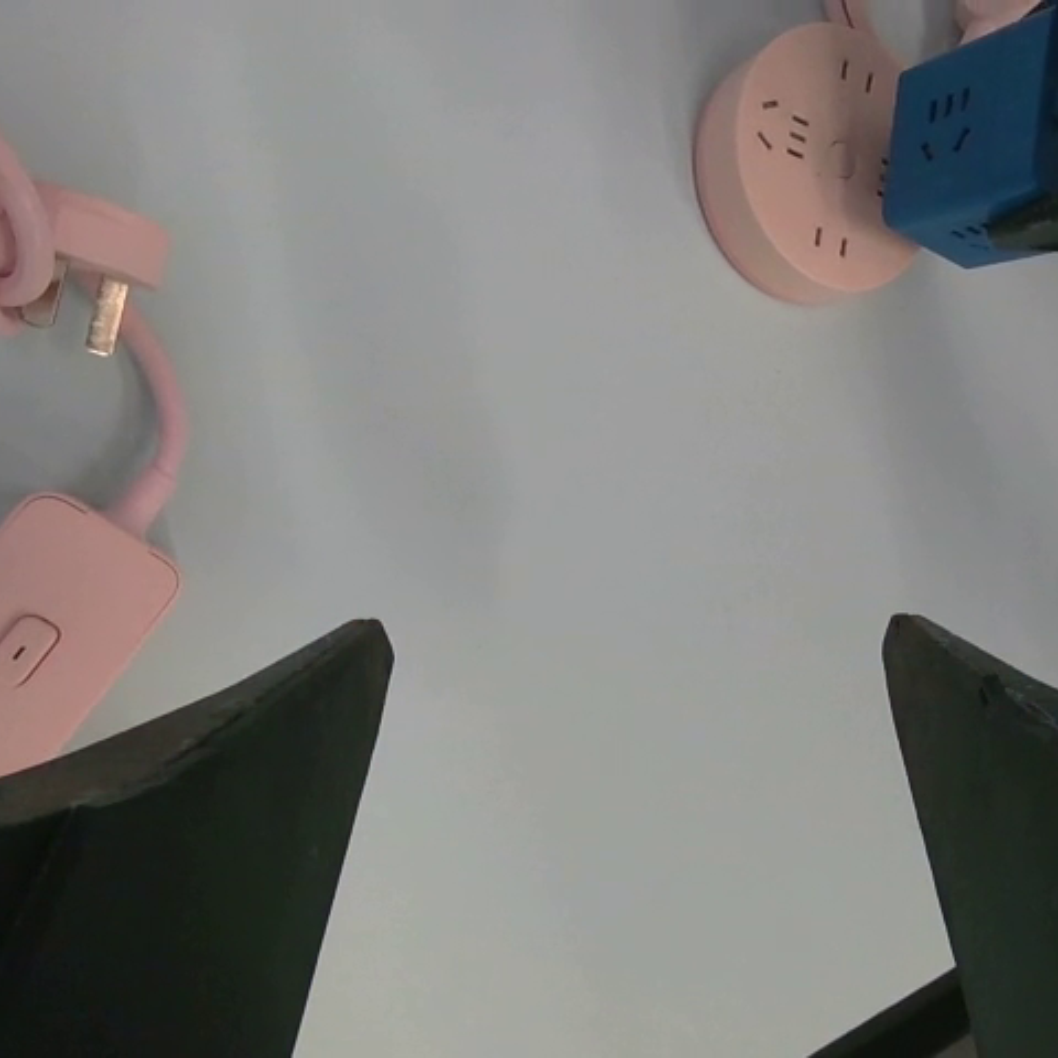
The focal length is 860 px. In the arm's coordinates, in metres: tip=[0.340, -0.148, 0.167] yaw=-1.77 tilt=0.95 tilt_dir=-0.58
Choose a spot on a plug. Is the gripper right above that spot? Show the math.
Plug: at (109, 243)
Going straight down, the gripper lands at: (421, 580)
Error right in the image: about -0.086 m
Error up in the image: about 0.091 m
Image right, in the arm's axes = (cos(yaw), sin(yaw)) = (cos(-1.77), sin(-1.77)) = (-0.198, -0.980)
Image up, in the arm's axes = (-sin(yaw), cos(yaw)) = (0.980, -0.198)
Move = error right * image right + error up * image up = -0.086 * (-0.198, -0.980) + 0.091 * (0.980, -0.198) = (0.106, 0.066) m
Goal = tip + move = (0.340, -0.148) + (0.106, 0.066) = (0.446, -0.082) m
Distance to move = sqrt(0.106^2 + 0.066^2) = 0.125 m
Lined up (within 0.02 m)? 0.125 >= 0.02, so no
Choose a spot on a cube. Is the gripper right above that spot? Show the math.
Cube: at (1015, 120)
Going straight down, the gripper lands at: (421, 580)
Error right in the image: about 0.175 m
Error up in the image: about 0.150 m
Image right, in the arm's axes = (cos(yaw), sin(yaw)) = (cos(-1.77), sin(-1.77)) = (-0.198, -0.980)
Image up, in the arm's axes = (-sin(yaw), cos(yaw)) = (0.980, -0.198)
Move = error right * image right + error up * image up = 0.175 * (-0.198, -0.980) + 0.150 * (0.980, -0.198) = (0.112, -0.201) m
Goal = tip + move = (0.340, -0.148) + (0.112, -0.201) = (0.452, -0.349) m
Distance to move = sqrt(0.112^2 + (-0.201)^2) = 0.230 m
Lined up (within 0.02 m)? 0.230 >= 0.02, so no
